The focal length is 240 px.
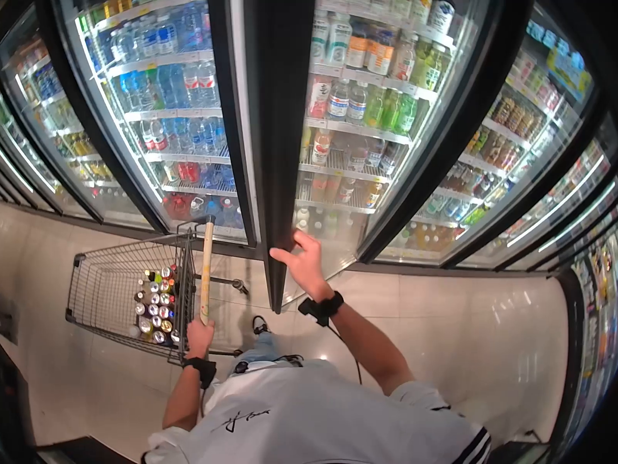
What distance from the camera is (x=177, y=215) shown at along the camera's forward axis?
4.110 ft

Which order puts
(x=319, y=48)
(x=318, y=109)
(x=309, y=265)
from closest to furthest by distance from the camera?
(x=309, y=265) → (x=319, y=48) → (x=318, y=109)

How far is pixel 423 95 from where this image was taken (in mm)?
670

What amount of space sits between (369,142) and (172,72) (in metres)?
0.853

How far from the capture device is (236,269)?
1582 mm

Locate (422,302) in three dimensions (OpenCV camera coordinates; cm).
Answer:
(86.6, 53.2, 159.8)

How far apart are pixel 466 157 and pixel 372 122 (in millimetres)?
456

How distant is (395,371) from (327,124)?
784 millimetres

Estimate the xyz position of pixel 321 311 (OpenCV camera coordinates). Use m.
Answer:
(0.027, 0.159, 0.459)

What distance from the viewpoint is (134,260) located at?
88.2 centimetres

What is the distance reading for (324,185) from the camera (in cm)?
115.8

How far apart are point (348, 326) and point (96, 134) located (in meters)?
1.075

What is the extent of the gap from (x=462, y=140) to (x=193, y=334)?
94.3 centimetres

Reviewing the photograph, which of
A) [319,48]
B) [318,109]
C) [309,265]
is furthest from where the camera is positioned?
[318,109]

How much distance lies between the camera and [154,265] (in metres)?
0.963

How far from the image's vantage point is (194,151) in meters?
0.980

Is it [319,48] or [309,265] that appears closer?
[309,265]

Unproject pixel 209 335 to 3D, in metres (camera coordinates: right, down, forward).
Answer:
(-0.261, 0.283, 0.558)

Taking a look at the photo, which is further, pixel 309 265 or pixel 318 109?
pixel 318 109

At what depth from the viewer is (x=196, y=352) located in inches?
19.64

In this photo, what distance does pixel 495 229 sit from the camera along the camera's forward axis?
41.88 inches

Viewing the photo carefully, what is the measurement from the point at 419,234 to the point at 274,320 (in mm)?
1094
